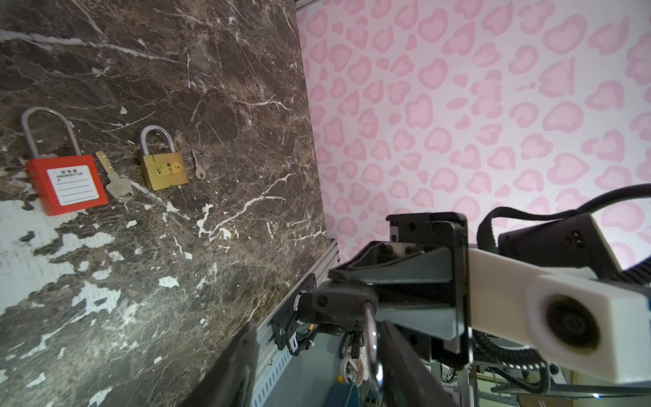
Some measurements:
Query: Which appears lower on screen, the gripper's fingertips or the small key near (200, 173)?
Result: the gripper's fingertips
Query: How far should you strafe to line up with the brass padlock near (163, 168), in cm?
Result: 18.3 cm to the left
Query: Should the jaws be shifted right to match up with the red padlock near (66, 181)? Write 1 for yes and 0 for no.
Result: 0
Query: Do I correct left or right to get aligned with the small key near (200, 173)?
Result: left
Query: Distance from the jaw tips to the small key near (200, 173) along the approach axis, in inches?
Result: approximately 10.5 in
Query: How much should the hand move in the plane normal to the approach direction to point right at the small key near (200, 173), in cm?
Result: 17.0 cm to the left / 2.8 cm down
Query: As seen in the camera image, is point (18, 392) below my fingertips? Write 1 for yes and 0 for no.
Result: 1
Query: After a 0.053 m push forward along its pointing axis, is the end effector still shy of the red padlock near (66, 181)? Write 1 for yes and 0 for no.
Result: 1
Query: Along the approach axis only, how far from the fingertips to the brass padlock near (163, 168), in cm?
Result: approximately 20.8 cm
